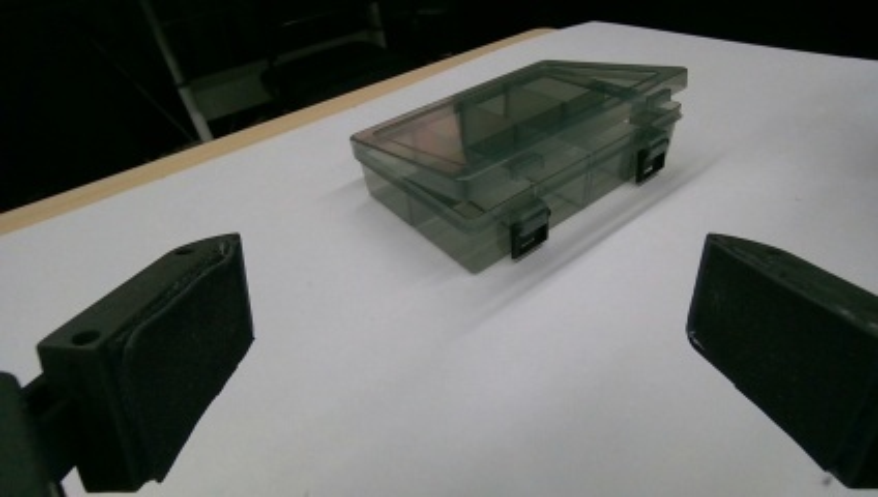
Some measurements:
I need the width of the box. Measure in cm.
Something like 21.5 cm.
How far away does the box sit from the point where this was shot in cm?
The depth is 24.6 cm.
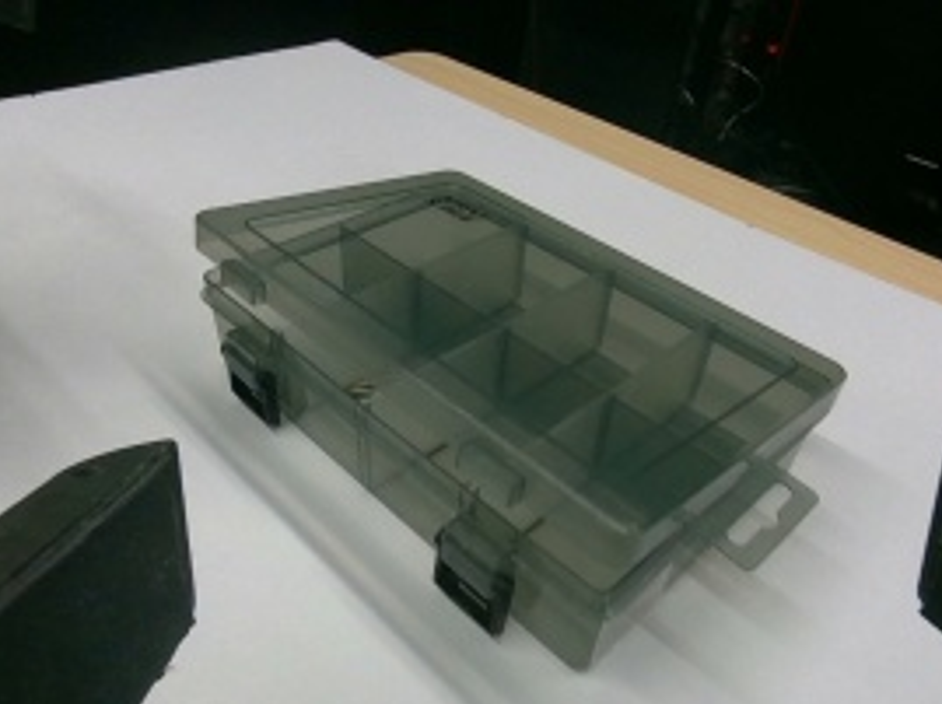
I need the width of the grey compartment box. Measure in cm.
Something like 20.6 cm.
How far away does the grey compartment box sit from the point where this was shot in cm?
The depth is 24.3 cm.
